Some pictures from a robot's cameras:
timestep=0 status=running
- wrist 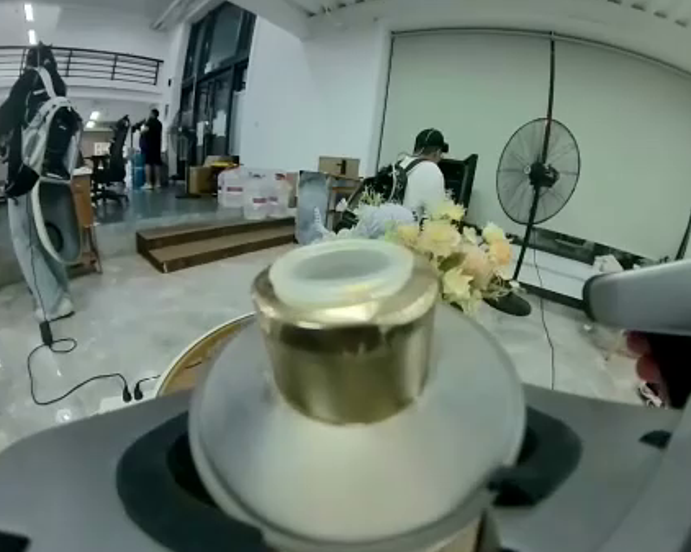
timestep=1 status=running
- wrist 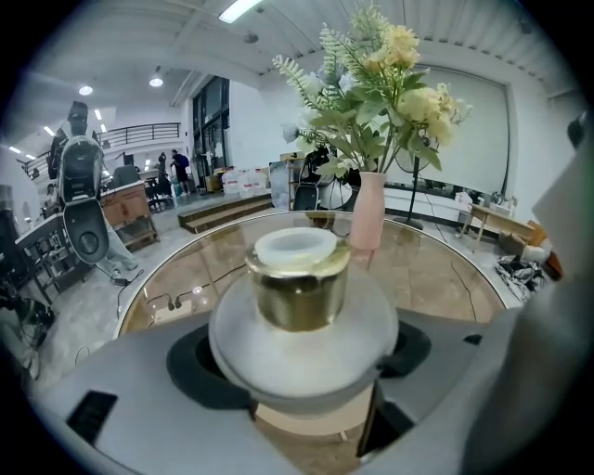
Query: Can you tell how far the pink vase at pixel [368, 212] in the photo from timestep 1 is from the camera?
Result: 0.21 metres.
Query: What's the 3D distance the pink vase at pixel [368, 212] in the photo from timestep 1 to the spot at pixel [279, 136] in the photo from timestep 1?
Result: 3.06 metres.
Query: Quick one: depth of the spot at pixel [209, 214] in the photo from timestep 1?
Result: 1.86 metres.
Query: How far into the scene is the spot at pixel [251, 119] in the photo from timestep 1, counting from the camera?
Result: 2.62 metres.
